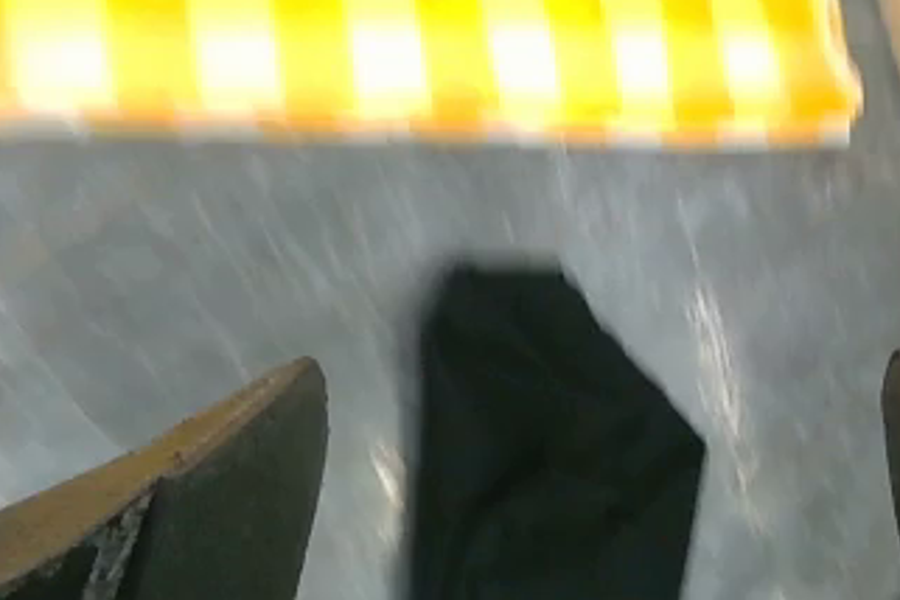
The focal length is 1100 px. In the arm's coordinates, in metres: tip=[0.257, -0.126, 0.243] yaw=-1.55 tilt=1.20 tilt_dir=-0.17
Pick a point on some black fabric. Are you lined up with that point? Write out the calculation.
Black fabric: at (553, 461)
Spot straight below the gripper: (302, 487)
Gap right in the picture ≈ 0.084 m
Gap up in the picture ≈ 0.011 m
Picture right, in the arm's axes = (cos(yaw), sin(yaw)) = (cos(-1.55), sin(-1.55)) = (0.021, -1.000)
Picture up, in the arm's axes = (-sin(yaw), cos(yaw)) = (1.000, 0.021)
Move = gap right · picture right + gap up · picture up = 0.084 · (0.021, -1.000) + 0.011 · (1.000, 0.021) = (0.013, -0.084) m
Target = tip + move = (0.257, -0.126) + (0.013, -0.084) = (0.270, -0.210) m
Distance to move = √(0.013² + (-0.084)²) = 0.085 m
Lined up (within 0.02 m)? 0.085 ≥ 0.02, so no
